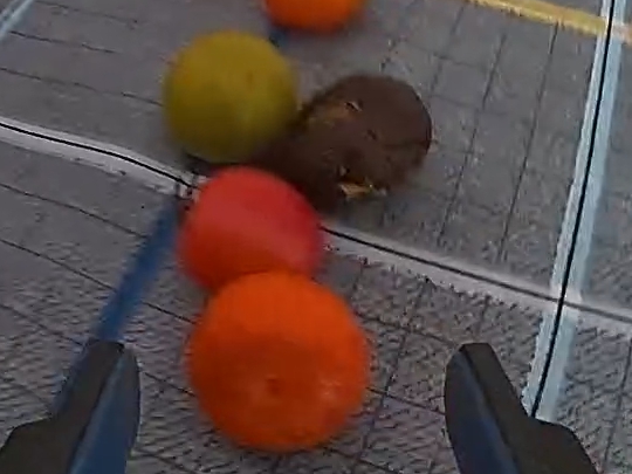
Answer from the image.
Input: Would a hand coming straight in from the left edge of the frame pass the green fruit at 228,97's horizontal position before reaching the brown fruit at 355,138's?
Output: Yes
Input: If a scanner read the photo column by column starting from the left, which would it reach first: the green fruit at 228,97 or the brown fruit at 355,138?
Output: The green fruit
